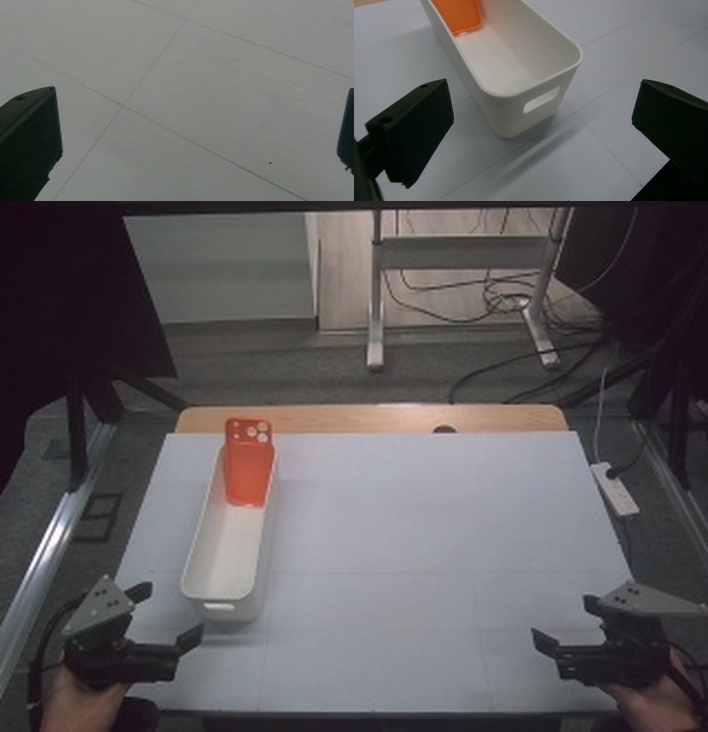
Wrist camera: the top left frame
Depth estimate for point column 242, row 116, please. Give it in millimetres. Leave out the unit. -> 202
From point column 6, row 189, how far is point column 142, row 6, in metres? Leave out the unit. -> 0.222
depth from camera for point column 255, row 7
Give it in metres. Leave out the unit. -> 0.248
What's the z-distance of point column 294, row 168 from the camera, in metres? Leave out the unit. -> 0.183
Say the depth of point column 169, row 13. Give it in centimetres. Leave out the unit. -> 25.5
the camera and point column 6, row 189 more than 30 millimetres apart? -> yep
